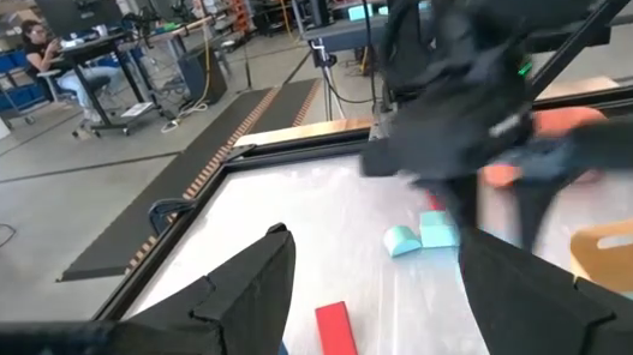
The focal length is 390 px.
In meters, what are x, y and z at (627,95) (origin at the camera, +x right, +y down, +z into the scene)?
(0.478, -0.127, 0.560)

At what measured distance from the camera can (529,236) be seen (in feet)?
0.76

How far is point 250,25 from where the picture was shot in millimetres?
4927

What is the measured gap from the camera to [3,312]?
1.95 metres

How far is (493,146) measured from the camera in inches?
7.53

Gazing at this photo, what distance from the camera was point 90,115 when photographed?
4.09 metres

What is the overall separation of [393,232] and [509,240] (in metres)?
0.12

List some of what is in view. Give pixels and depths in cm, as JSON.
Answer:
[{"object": "red bar", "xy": [334, 337], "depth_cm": 34.4}]

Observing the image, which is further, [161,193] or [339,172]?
[161,193]

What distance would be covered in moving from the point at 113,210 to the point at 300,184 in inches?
92.09

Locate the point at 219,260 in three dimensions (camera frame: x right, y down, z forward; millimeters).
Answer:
(-125, 108, 514)

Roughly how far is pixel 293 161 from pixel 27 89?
5.24 metres

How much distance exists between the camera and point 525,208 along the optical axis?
0.22 metres

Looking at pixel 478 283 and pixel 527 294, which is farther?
pixel 478 283

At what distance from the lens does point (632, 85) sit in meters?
0.56

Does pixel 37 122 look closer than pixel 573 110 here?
No

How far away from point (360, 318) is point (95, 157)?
3.80 m

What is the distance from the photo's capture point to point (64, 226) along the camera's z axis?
8.476 feet
